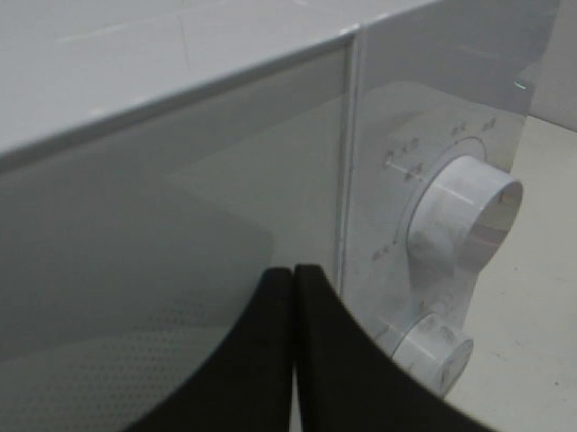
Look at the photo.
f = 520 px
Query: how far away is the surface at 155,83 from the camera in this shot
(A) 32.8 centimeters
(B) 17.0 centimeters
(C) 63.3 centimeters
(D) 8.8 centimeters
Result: D
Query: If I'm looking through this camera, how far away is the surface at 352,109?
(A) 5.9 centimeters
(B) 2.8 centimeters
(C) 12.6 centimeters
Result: C
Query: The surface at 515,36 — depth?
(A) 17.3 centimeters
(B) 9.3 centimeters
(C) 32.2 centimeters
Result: A
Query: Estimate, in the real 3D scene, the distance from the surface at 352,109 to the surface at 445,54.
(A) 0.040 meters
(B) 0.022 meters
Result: A
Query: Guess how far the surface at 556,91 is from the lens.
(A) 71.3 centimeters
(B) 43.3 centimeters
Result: A
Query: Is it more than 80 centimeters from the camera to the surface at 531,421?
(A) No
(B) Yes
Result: A
